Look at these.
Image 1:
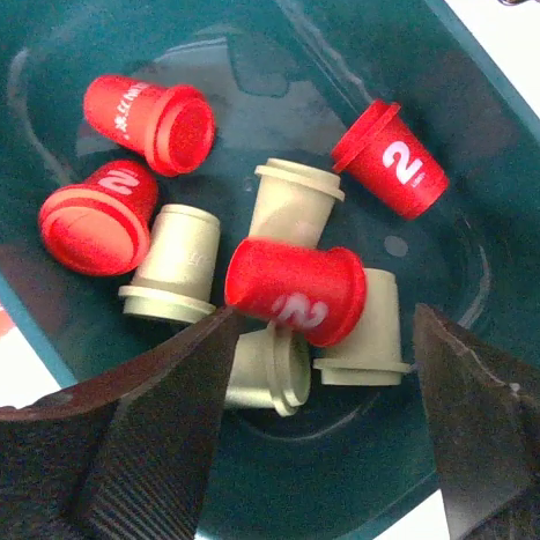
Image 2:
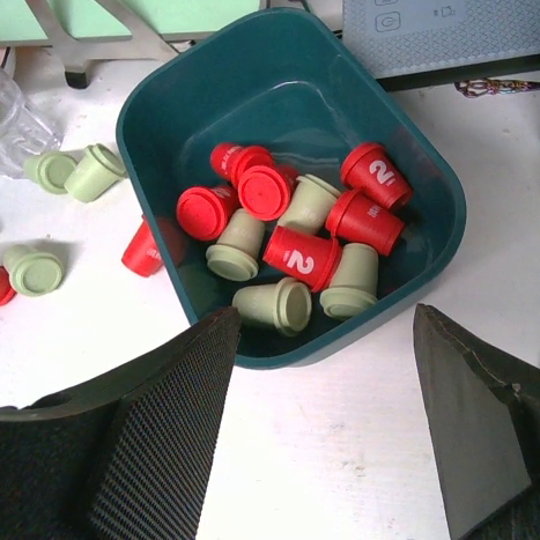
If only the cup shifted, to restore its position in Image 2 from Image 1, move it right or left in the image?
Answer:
right
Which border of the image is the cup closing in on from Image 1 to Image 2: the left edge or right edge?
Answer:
right edge
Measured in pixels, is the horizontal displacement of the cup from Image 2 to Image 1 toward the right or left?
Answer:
left
